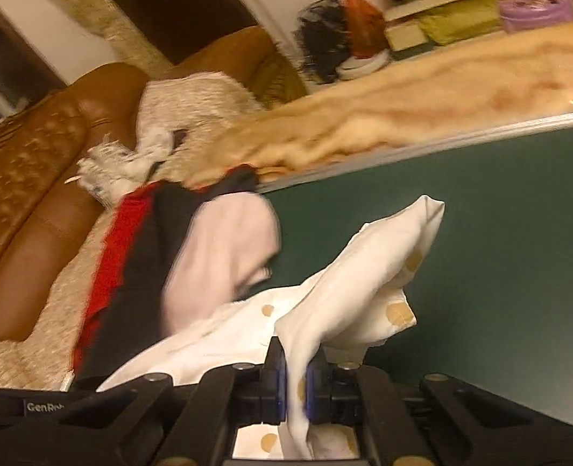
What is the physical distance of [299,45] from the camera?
85.47 inches

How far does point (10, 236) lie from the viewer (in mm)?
1381

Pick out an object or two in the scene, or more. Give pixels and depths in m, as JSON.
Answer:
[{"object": "green board", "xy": [562, 261], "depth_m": 0.253}]

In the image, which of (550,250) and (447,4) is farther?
(447,4)

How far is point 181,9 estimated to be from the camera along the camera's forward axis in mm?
2321

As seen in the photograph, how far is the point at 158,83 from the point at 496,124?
1385 mm

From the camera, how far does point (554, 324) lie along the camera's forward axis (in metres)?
0.229

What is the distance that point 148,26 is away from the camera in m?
2.452

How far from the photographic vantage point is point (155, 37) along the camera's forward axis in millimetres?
2489

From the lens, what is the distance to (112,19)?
7.484 ft

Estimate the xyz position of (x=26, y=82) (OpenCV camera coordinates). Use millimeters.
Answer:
(-1980, -1209, 2449)

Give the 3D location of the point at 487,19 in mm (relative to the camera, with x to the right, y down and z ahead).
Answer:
(881, -987, 1458)

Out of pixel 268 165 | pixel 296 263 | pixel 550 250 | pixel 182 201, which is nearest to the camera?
pixel 550 250

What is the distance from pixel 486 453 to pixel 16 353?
154.1 cm

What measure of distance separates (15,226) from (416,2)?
205.0 cm

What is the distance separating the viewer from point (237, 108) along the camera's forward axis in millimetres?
1277

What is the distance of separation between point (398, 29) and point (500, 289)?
1.839 m

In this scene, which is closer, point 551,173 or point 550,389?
point 550,389
